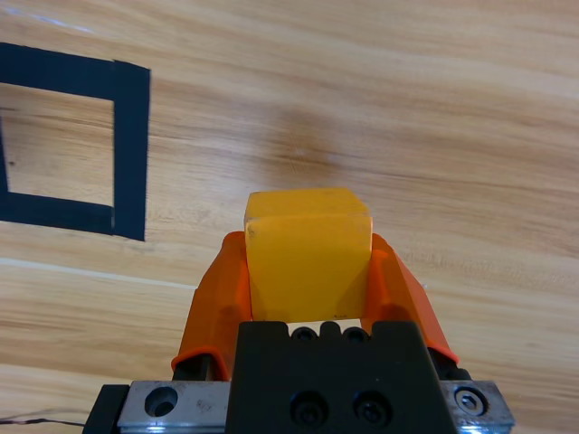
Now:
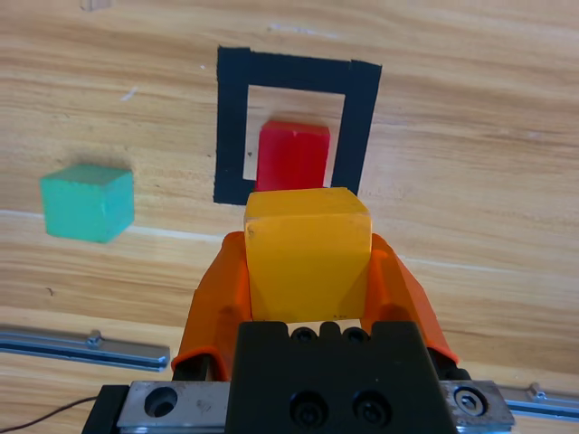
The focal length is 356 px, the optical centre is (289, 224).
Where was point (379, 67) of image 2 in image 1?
[148, 70]
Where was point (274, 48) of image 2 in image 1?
[18, 38]
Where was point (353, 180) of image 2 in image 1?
[138, 199]
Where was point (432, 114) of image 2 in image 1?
[217, 128]
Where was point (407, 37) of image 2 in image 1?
[175, 38]
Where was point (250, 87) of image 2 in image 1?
out of view
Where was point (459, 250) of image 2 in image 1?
hidden
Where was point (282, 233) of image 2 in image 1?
moved
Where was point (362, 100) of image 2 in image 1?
[134, 108]
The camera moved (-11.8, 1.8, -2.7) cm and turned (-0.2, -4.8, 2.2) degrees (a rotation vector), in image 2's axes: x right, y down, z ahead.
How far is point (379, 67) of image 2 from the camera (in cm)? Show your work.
Match in image 1: (148, 70)
Lens distortion: small
With the camera's turn undone = (148, 70) rotated by (0.2, 4.8, -2.2) degrees = (176, 78)
Disparity in x = 176 - 379 = -203 px
Pixels from centre = 176 - 289 = -113 px
Depth = (focal length × move right - pixels from centre × move ahead) / disparity = (356 × (-11.8) - (-113) × (-2.7)) / (-203) = (-4200.8 - 305.1) / (-203) = -4505.9 / (-203) = 22.2 cm
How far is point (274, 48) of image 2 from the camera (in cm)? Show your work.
Match in image 1: (18, 38)
Lens distortion: small
With the camera's turn undone = (18, 38) rotated by (0.2, 4.8, -2.2) degrees = (56, 57)
Disparity in x = 56 - 274 = -218 px
Pixels from centre = 56 - 289 = -233 px
Depth = (focal length × move right - pixels from centre × move ahead) / disparity = (356 × (-11.8) - (-233) × (-2.7)) / (-218) = (-4200.8 - 629.1) / (-218) = -4829.9 / (-218) = 22.2 cm
